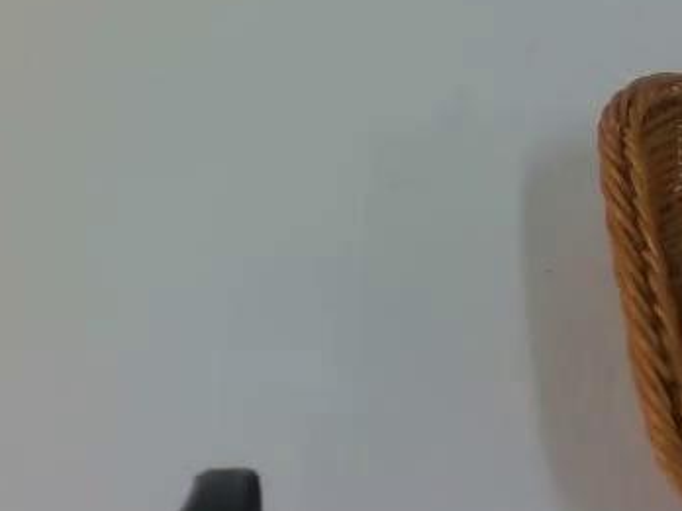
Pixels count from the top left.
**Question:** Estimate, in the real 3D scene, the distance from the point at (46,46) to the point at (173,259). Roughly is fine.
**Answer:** about 15 cm

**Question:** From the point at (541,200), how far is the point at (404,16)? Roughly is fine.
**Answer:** about 13 cm

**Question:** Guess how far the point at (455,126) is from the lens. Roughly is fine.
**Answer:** about 55 cm

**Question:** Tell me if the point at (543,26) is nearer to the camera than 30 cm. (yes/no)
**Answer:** no

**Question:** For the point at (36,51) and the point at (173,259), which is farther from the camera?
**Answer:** the point at (36,51)

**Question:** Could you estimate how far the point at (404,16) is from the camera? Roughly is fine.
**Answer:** about 60 cm

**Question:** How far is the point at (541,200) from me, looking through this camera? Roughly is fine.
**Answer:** about 52 cm

